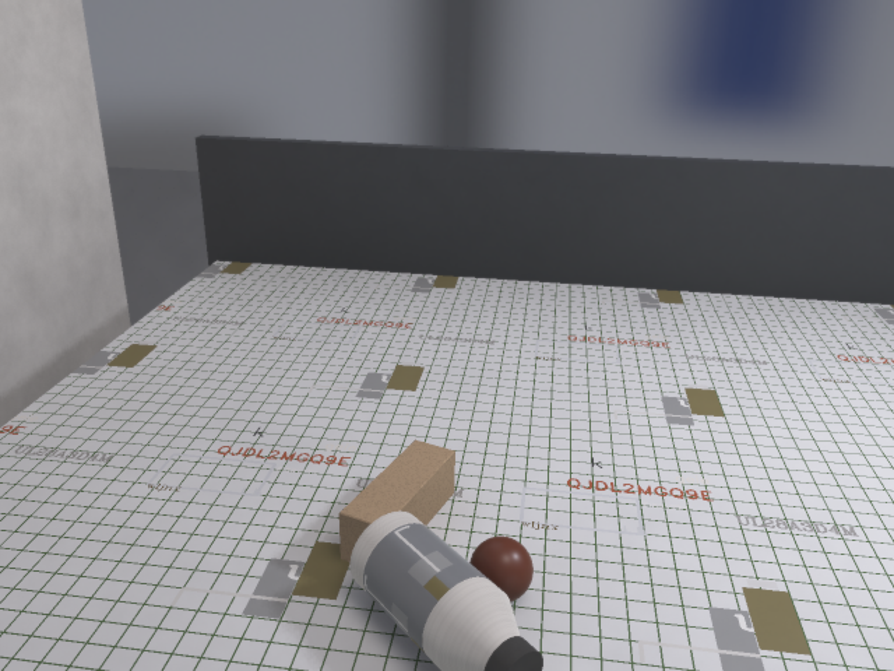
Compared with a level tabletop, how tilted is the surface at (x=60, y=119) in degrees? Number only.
90
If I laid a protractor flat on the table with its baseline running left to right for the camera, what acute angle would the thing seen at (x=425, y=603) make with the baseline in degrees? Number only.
52
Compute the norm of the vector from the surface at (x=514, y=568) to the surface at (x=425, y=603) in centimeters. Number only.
6.9
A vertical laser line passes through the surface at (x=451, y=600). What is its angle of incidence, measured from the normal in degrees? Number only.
26
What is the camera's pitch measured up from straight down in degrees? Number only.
66
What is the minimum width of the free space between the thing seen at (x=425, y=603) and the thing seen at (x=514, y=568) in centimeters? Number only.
0.5
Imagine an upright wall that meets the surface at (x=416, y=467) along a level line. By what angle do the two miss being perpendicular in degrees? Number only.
0
